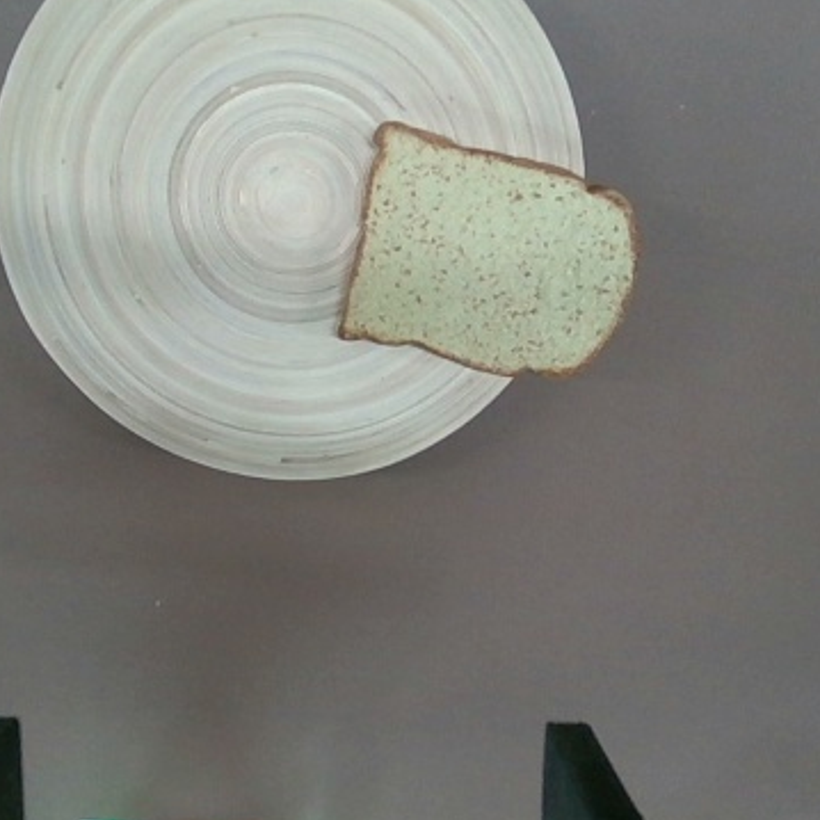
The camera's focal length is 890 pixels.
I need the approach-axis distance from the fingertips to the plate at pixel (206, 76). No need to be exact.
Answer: approximately 30 centimetres
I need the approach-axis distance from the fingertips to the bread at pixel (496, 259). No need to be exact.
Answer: approximately 30 centimetres
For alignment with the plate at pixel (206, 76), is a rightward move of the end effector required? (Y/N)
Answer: N
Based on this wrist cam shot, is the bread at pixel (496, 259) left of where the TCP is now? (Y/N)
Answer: N
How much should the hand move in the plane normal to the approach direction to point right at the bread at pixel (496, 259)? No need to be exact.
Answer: 9 centimetres to the right and 11 centimetres up
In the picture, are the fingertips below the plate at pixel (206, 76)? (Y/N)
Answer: Y
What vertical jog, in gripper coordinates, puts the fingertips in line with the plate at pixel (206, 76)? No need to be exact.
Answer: 20 centimetres up
